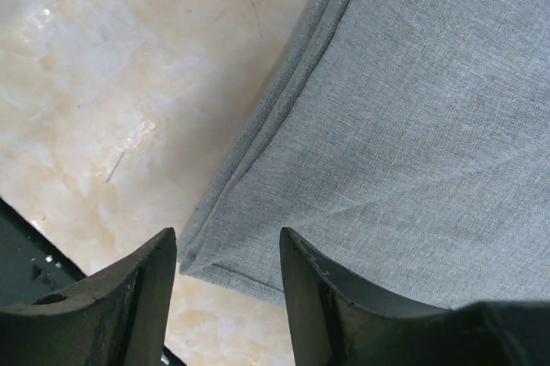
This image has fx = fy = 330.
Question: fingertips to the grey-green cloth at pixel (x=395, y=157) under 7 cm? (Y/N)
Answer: N.

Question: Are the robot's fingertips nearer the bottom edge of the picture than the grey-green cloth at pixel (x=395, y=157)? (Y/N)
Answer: Y.

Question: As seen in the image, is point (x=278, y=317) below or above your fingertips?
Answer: Below.

